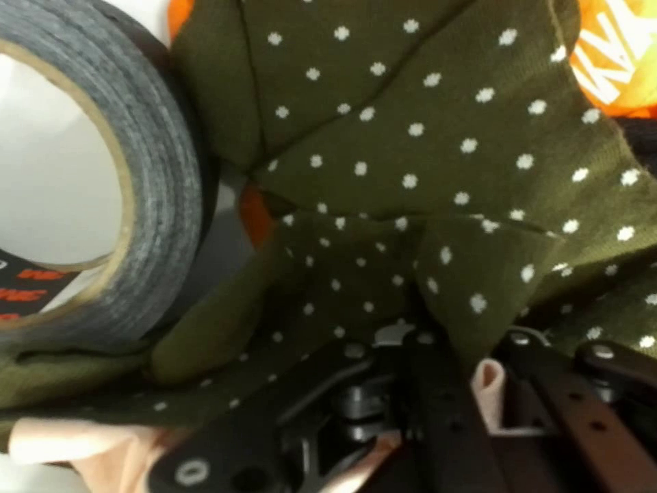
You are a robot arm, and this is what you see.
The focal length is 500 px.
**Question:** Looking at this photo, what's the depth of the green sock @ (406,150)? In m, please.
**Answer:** 0.145 meters.

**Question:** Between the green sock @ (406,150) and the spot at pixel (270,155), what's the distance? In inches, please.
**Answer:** 1.8 inches.

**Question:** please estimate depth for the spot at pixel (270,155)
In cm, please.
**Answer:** 16.2 centimeters.

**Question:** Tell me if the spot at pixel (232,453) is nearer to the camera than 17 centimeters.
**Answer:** Yes.

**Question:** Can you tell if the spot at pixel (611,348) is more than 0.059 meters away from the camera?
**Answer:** Yes.

